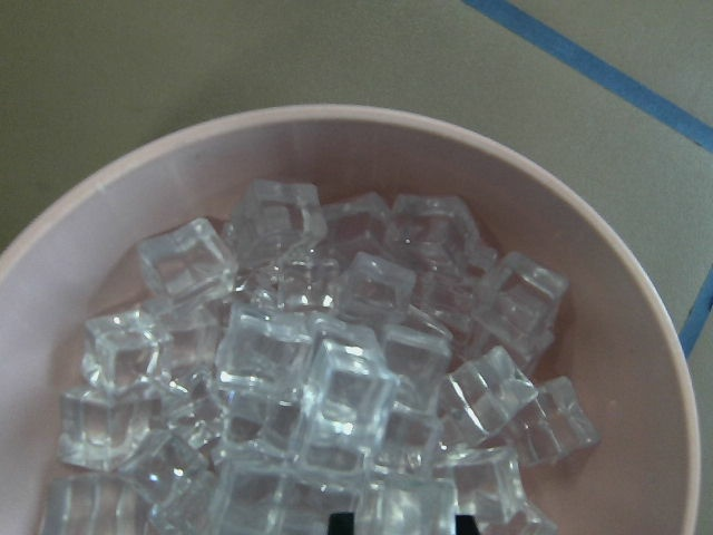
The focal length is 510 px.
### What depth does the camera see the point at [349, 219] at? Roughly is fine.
roughly 18cm

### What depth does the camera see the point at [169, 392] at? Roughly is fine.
roughly 17cm

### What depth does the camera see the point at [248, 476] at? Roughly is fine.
roughly 16cm

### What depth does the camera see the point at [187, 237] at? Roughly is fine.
roughly 17cm

